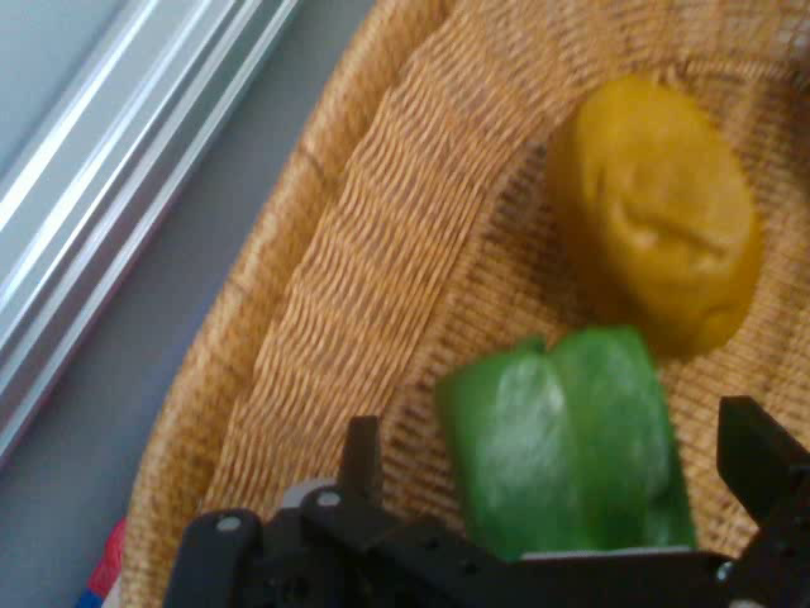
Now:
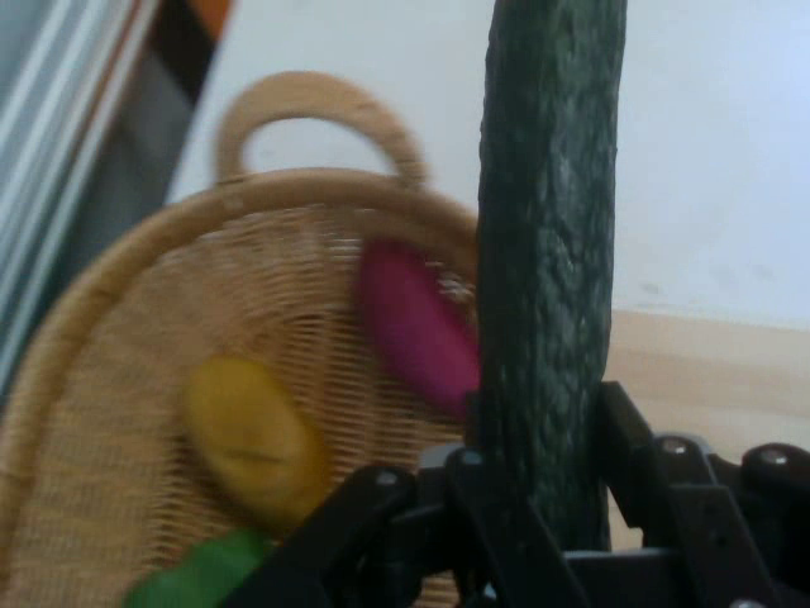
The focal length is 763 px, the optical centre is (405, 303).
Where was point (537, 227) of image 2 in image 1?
out of view
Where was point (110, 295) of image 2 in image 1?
out of view
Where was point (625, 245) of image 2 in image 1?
out of view
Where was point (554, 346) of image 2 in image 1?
out of view
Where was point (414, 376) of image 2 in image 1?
out of view
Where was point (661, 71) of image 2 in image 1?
out of view
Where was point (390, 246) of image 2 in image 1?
out of view
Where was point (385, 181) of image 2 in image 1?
out of view
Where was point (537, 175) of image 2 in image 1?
out of view
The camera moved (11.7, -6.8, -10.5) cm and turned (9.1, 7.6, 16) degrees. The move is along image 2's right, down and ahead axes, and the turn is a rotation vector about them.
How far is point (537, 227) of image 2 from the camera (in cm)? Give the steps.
In image 1: out of view, so can't triangulate
Depth by eye ≈ 16.2 cm
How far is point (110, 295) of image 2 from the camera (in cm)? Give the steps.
In image 1: out of view, so can't triangulate
Depth by eye ≈ 38.1 cm
